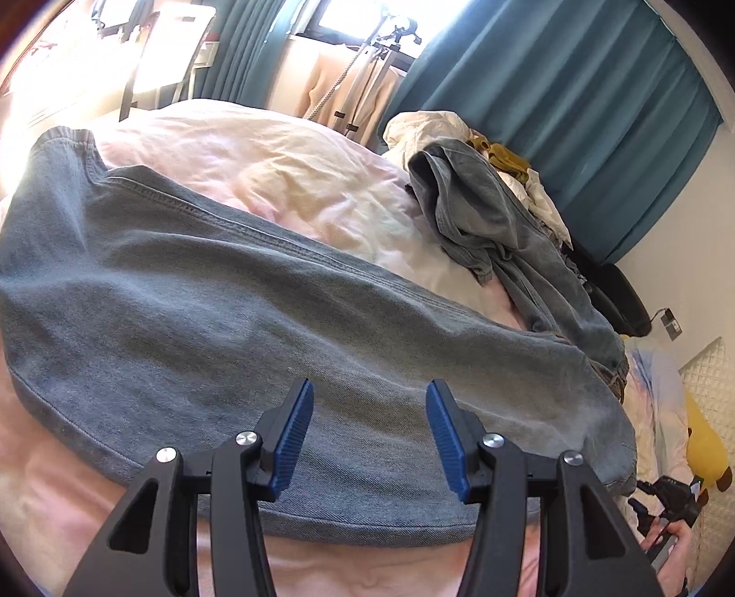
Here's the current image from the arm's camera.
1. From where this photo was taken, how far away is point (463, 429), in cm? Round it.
8 cm.
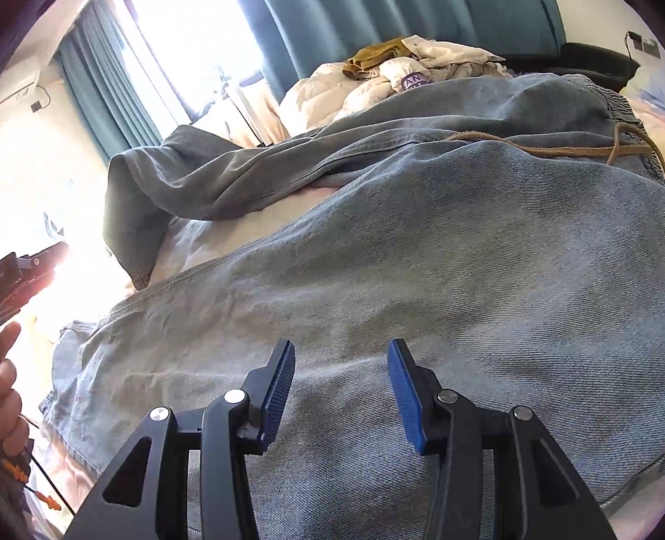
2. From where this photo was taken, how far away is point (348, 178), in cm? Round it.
25 cm.
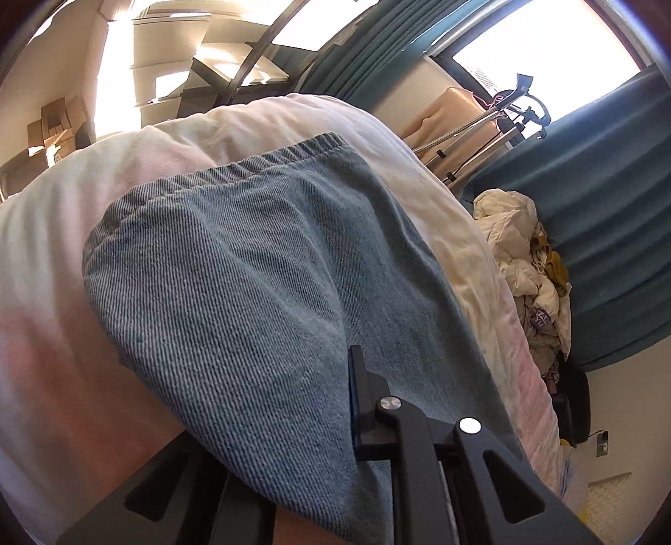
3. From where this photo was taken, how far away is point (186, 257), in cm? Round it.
8 cm.
